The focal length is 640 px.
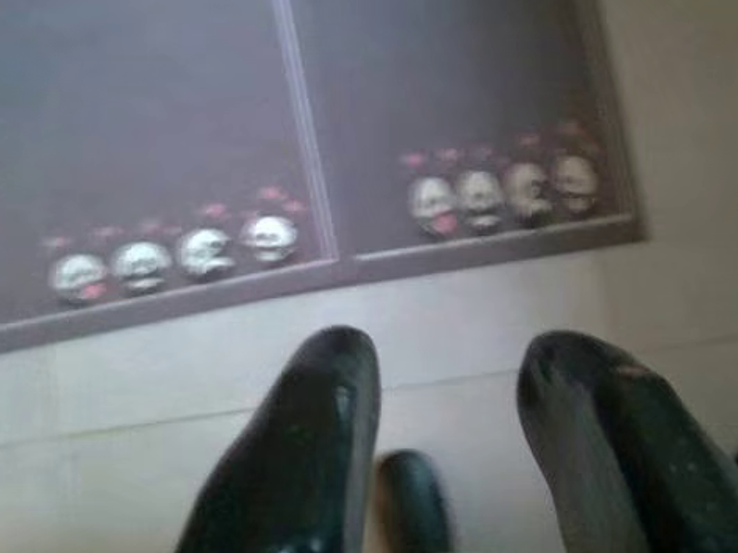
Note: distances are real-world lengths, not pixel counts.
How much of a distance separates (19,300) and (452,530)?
19.46 inches

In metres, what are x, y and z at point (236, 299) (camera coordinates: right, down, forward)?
(-0.133, 0.024, 0.658)

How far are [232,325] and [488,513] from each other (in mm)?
319

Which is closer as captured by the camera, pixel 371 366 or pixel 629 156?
pixel 371 366

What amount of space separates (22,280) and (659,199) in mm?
668

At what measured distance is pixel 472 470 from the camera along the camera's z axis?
2.051ft

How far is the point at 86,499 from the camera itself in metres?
0.65

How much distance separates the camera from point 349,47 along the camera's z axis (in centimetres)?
69.4

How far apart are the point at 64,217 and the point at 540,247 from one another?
1.613 feet

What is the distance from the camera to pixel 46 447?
654mm

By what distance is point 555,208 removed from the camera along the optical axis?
0.66 m

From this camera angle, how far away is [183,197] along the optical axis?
673mm

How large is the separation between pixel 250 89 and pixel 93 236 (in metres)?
0.22

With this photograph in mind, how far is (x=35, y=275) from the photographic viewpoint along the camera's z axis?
0.67m

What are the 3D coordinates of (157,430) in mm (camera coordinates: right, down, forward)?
(-212, 155, 649)

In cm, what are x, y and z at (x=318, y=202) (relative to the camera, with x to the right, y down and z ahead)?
(-5.2, -7.6, 66.7)

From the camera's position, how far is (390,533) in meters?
0.60

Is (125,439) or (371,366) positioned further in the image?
(125,439)

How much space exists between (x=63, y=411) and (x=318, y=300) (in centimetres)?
28.0

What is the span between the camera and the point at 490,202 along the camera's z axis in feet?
2.18
